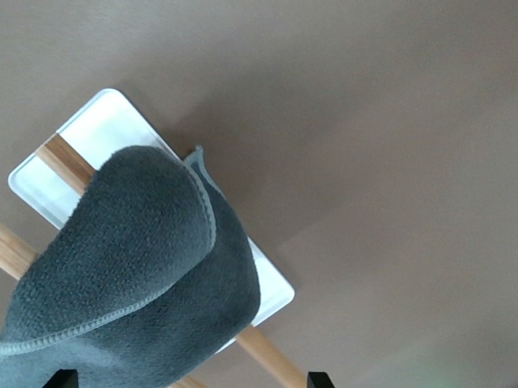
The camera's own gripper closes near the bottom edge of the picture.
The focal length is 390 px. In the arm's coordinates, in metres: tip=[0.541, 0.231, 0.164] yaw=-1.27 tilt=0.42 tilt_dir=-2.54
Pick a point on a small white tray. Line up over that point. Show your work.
Small white tray: pixel (108, 126)
Spot straight below the gripper: (186, 306)
Error right in the image ~ -0.044 m
Error up in the image ~ 0.071 m
Image right, in the arm's axes = (cos(yaw), sin(yaw)) = (cos(-1.27), sin(-1.27)) = (0.296, -0.955)
Image up, in the arm's axes = (-sin(yaw), cos(yaw)) = (0.955, 0.296)
Move = error right * image right + error up * image up = -0.044 * (0.296, -0.955) + 0.071 * (0.955, 0.296) = (0.055, 0.063) m
Goal = tip + move = (0.541, 0.231) + (0.055, 0.063) = (0.596, 0.294) m
Distance to move = sqrt(0.055**2 + 0.063**2) = 0.084 m
Lined up before moving (within 0.02 m)? 0.084 >= 0.02, so no
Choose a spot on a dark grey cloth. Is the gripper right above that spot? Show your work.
Dark grey cloth: pixel (161, 263)
Spot straight below the gripper: (186, 306)
Error right in the image ~ -0.011 m
Error up in the image ~ 0.033 m
Image right, in the arm's axes = (cos(yaw), sin(yaw)) = (cos(-1.27), sin(-1.27)) = (0.296, -0.955)
Image up, in the arm's axes = (-sin(yaw), cos(yaw)) = (0.955, 0.296)
Move = error right * image right + error up * image up = -0.011 * (0.296, -0.955) + 0.033 * (0.955, 0.296) = (0.028, 0.020) m
Goal = tip + move = (0.541, 0.231) + (0.028, 0.020) = (0.569, 0.251) m
Distance to move = sqrt(0.028**2 + 0.020**2) = 0.034 m
Lined up (within 0.02 m)? 0.034 >= 0.02, so no
